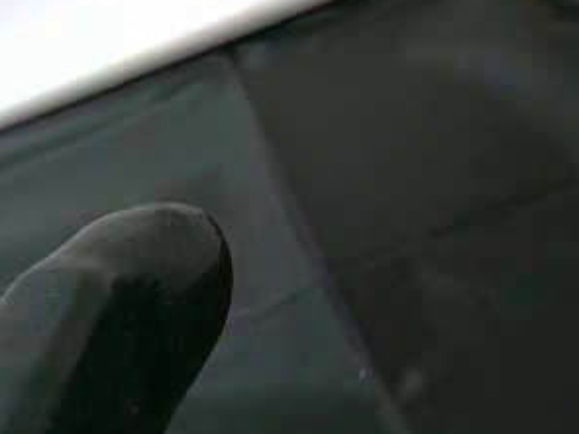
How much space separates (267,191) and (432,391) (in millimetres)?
179

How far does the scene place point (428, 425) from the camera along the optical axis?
0.752 feet

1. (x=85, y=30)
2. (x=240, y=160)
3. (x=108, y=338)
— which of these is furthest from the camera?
(x=85, y=30)

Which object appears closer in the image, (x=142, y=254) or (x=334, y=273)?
(x=142, y=254)

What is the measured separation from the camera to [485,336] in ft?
0.82

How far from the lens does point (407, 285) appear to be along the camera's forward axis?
290mm

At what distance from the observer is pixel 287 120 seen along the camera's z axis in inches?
18.48

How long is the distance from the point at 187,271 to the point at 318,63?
45.8 centimetres

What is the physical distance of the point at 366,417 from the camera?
24.1 centimetres

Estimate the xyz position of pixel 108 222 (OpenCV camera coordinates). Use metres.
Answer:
(-0.019, 0.000, 0.087)

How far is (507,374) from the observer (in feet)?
0.77

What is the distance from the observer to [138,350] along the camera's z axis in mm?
76

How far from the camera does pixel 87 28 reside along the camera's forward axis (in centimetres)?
61.7

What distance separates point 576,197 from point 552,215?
0.01 metres

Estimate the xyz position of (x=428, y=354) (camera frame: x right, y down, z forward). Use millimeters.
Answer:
(45, 44, 255)

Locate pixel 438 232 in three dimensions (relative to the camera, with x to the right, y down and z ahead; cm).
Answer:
(5.9, 0.6, 31.1)

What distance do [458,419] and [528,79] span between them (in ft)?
0.76

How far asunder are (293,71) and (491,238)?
273mm

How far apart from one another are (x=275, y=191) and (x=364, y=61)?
0.504ft

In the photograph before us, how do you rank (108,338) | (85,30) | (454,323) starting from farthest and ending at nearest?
(85,30) > (454,323) > (108,338)

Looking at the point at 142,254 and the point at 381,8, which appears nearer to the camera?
the point at 142,254

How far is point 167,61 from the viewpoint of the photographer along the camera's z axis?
60.5 centimetres
